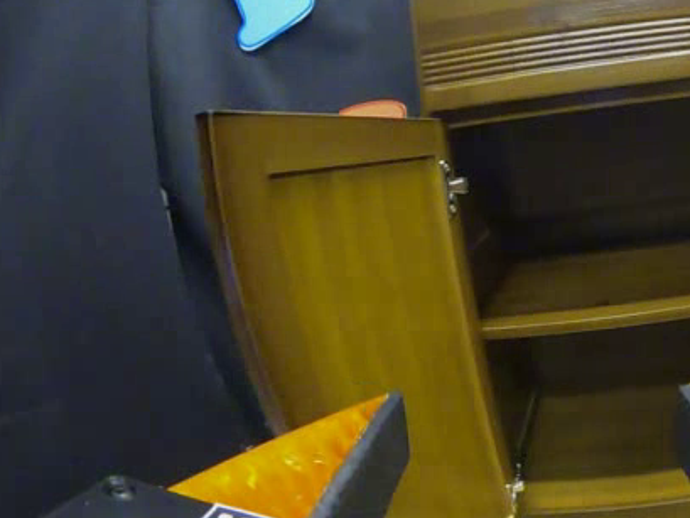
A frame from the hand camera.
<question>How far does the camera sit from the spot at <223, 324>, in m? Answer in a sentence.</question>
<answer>The spot at <223, 324> lies at roughly 0.995 m from the camera.</answer>
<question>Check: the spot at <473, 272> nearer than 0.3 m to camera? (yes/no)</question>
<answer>No.</answer>
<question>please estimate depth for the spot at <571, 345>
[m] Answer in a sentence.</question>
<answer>The distance between the lens and the spot at <571, 345> is 0.745 m.</answer>
